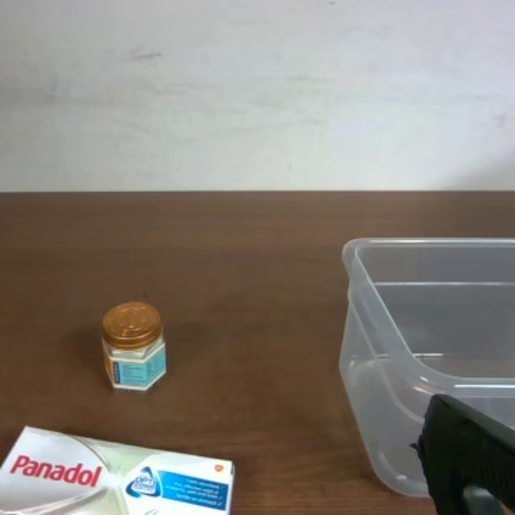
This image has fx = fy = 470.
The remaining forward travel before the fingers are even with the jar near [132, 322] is 0.188 meters.
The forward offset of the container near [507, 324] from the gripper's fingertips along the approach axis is 0.226 meters.
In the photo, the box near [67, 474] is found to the left of the gripper.
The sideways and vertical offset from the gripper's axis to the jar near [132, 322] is 0.046 meters left and 0.102 meters down.
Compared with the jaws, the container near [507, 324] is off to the right.
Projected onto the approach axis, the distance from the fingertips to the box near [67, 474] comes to 0.094 meters.
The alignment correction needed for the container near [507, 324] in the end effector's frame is 0.235 meters right and 0.128 meters down.
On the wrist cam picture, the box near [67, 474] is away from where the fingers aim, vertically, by 0.132 meters down.
